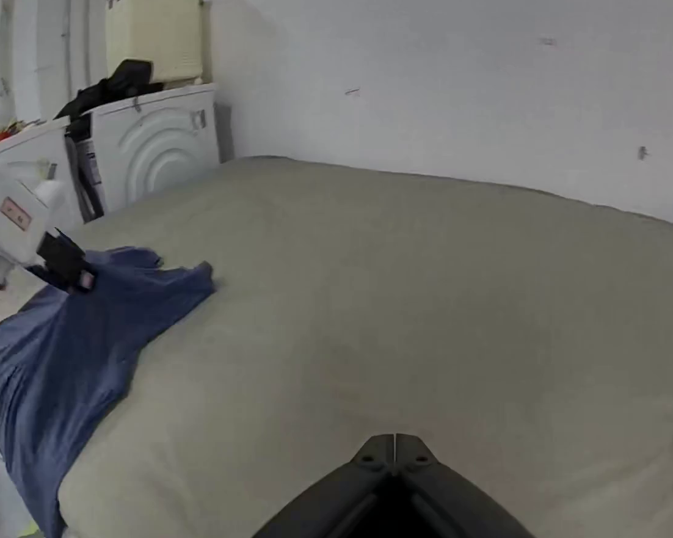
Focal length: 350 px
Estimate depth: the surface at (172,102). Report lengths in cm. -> Roughly 118.8 centimeters.
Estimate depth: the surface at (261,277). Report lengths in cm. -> Roughly 52.1 centimeters.
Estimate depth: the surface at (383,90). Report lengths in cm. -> Roughly 104.7 centimeters.
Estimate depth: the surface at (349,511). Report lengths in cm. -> Roughly 6.7 centimeters.
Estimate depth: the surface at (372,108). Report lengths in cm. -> Roughly 109.6 centimeters.
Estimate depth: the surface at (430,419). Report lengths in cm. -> Roughly 28.5 centimeters.
